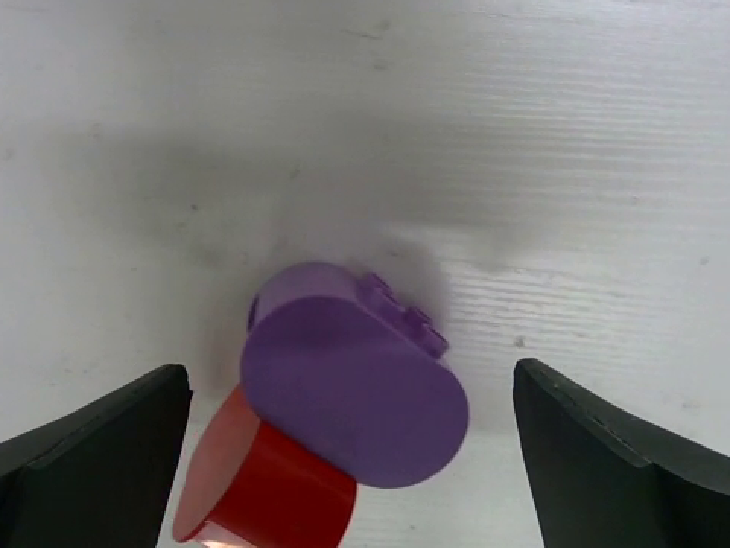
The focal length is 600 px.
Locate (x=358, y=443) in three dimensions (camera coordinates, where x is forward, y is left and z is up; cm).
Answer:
(14.9, 0.2, -4.2)

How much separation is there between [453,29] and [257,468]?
11.3 cm

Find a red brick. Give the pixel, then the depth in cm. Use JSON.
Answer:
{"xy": [269, 506], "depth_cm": 14.0}

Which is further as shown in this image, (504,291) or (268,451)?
(504,291)

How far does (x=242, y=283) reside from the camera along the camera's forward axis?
17.8 centimetres

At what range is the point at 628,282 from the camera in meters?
0.170

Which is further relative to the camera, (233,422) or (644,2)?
(233,422)

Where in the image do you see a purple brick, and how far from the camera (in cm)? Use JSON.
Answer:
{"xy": [353, 391], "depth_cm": 14.3}

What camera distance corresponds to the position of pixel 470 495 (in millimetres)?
215

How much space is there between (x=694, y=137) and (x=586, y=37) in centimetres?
3.9

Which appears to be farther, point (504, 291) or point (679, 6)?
point (504, 291)

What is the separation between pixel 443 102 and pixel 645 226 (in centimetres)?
6.5

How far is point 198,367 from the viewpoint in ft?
0.638

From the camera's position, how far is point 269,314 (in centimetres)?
13.9

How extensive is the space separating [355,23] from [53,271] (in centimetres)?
11.4

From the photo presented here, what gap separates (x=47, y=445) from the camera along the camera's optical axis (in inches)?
3.64

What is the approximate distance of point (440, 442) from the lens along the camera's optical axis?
0.147 metres

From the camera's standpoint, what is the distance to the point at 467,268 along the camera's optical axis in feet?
0.563

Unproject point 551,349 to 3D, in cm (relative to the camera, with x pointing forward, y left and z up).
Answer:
(18.3, -5.7, -2.3)
